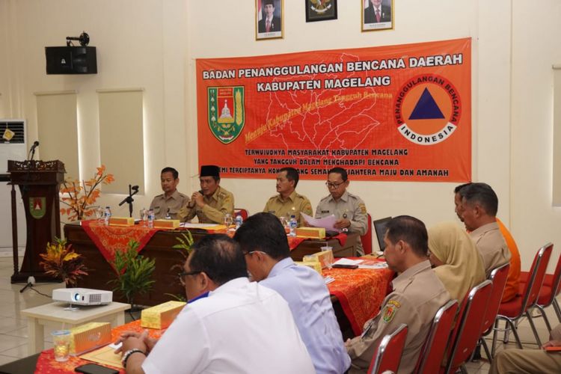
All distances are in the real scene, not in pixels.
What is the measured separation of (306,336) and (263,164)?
18.2 feet

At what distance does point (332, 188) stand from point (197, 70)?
3208mm

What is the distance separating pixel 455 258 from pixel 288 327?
1.76 meters

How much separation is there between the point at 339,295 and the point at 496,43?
422 centimetres

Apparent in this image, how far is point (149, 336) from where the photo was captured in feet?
8.53

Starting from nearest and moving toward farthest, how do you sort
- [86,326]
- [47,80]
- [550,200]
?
[86,326] → [550,200] → [47,80]

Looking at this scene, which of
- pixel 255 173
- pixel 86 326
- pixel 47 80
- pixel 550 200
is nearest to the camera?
pixel 86 326

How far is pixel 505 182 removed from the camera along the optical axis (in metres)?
6.79

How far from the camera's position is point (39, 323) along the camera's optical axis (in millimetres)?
3424

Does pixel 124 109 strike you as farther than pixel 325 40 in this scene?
Yes

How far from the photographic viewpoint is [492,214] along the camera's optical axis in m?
4.30

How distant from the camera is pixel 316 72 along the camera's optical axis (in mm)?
7676

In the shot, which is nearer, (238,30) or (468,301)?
(468,301)

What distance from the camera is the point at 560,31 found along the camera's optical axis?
6496 mm

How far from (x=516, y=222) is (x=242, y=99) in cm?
355

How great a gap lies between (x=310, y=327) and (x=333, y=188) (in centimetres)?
350

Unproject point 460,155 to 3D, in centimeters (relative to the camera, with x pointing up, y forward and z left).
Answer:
(33, 698, -194)

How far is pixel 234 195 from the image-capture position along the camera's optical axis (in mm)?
8281

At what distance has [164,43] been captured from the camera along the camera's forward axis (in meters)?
8.59

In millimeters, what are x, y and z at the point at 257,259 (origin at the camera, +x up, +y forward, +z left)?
(-310, 2760, 97)

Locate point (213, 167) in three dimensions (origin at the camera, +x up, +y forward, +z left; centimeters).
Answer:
(21, 671, 69)

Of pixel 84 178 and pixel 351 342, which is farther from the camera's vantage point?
pixel 84 178

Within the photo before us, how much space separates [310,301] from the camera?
2.61 meters
